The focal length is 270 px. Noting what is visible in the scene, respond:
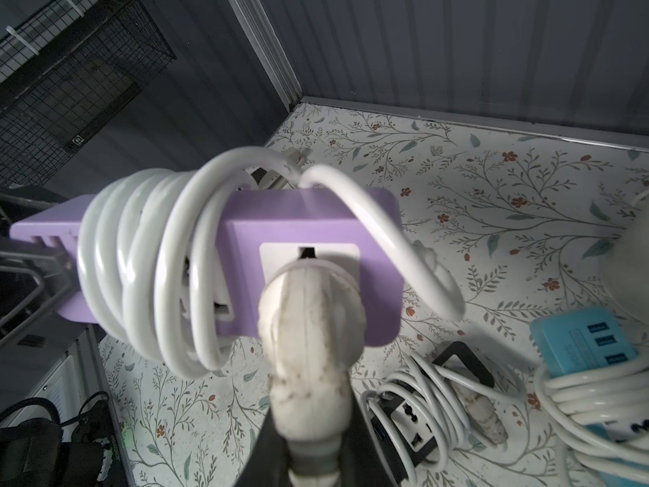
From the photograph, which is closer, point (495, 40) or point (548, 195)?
point (548, 195)

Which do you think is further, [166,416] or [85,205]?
[166,416]

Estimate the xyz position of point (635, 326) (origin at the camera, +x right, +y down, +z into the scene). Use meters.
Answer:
(0.286, 0.072, 0.260)

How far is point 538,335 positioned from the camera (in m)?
0.24

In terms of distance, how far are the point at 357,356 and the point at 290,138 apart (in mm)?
633

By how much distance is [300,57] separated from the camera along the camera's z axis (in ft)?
2.10

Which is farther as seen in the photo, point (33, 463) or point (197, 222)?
point (33, 463)

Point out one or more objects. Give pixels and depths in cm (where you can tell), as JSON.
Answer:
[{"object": "white plug", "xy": [311, 303]}, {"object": "purple power strip", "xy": [311, 210], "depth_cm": 8.7}, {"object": "cord", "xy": [142, 270]}]

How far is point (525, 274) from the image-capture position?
0.32m

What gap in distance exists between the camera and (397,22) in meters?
0.43

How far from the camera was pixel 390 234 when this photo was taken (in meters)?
0.07

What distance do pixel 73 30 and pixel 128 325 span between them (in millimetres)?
596

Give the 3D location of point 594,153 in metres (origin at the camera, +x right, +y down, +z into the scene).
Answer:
(0.334, -0.105, 0.346)

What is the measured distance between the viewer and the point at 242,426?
365mm

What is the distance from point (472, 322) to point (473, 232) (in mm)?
111

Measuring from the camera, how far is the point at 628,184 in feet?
1.04

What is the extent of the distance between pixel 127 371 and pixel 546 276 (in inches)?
26.26

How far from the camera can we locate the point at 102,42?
1.494 feet
